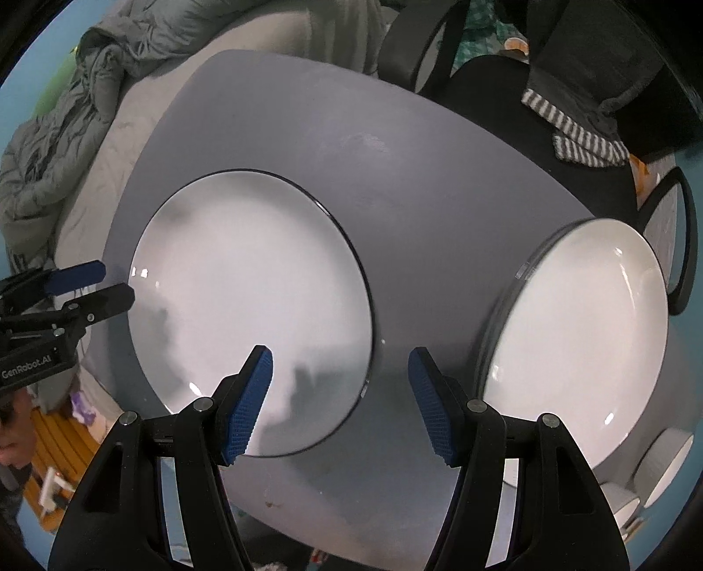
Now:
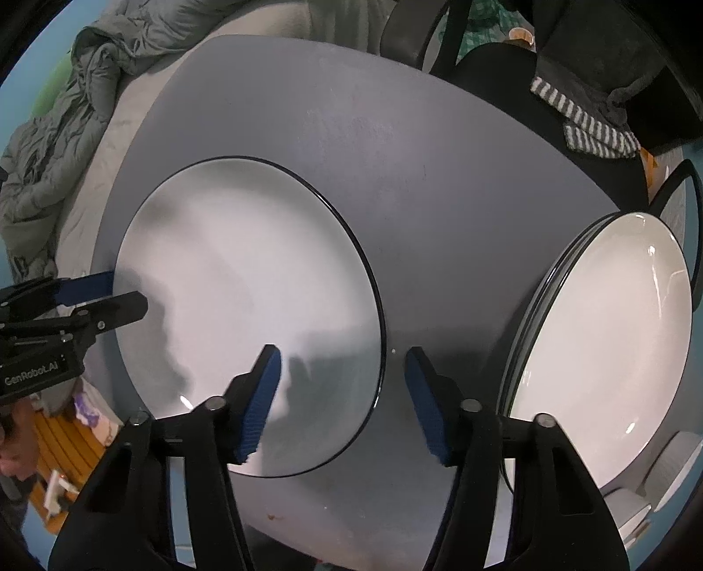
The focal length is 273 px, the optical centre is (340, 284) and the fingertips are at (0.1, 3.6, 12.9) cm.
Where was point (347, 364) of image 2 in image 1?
[338, 364]
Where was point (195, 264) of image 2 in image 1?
[204, 267]
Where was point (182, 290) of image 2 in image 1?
[188, 290]
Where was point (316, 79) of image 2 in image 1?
[316, 99]
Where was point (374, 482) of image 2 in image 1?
[367, 466]
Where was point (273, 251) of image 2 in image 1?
[275, 255]
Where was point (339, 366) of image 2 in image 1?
[330, 366]
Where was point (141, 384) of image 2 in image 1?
[151, 375]
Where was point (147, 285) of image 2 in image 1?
[159, 287]
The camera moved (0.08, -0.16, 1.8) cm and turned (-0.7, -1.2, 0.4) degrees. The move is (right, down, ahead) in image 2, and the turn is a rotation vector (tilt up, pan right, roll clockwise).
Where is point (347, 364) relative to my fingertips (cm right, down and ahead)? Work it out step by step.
In image 1: (338, 364)
Lens distortion: too large to triangulate
Depth ≈ 11.6 cm
Right of the camera = (x - centre x) × depth / focal length = (347 - 340) × 11.6 / 273 = 0.3 cm
Down from the camera = (y - centre y) × depth / focal length = (364 - 284) × 11.6 / 273 = 3.4 cm
From the fingertips = (right, down, depth) - fingertips = (0.3, 3.4, 11.6) - (0.1, 3.6, 12.9) = (0.2, -0.2, -1.3) cm
Would closing now pinch that exact spot? yes
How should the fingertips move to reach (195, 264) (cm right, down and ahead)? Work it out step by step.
In image 1: (204, 267)
Lens distortion: too large to triangulate
Depth ≈ 13.1 cm
Right of the camera ≈ -7.8 cm
Down from the camera ≈ -1.1 cm
From the fingertips = (right, down, depth) - fingertips = (-7.8, -1.1, 13.1) - (0.1, 3.6, 12.9) = (-7.9, -4.7, 0.2) cm
Would closing now pinch that exact spot? no
